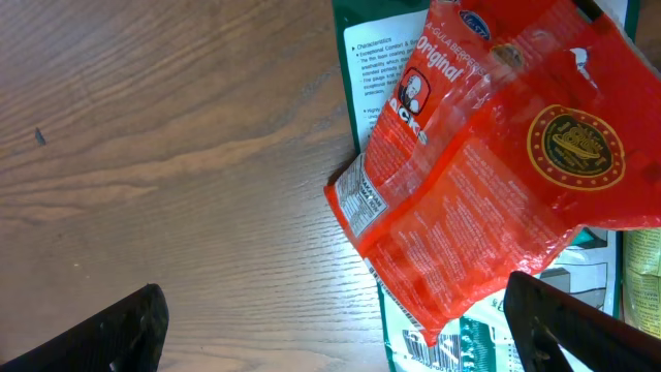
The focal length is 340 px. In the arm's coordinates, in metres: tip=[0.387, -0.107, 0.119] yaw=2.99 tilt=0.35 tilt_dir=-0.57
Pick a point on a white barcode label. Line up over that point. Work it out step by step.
White barcode label: pixel (362, 202)
Going straight down, the gripper lands at: (374, 218)
Offset right in the picture ~ -0.008 m
Offset up in the picture ~ 0.005 m
Picture right, in the arm's axes = (cos(yaw), sin(yaw)) = (cos(2.99), sin(2.99)) = (-0.989, 0.151)
Picture up, in the arm's axes = (-sin(yaw), cos(yaw)) = (-0.151, -0.989)
Move = offset right * picture right + offset up * picture up = -0.008 * (-0.989, 0.151) + 0.005 * (-0.151, -0.989) = (0.007, -0.006) m
Target = tip + move = (0.387, -0.107) + (0.007, -0.006) = (0.394, -0.113) m
Length of the move = sqrt(0.007**2 + (-0.006)**2) = 0.009 m
Lined up to begin with (within 0.02 m)? 0.009 < 0.02, so yes
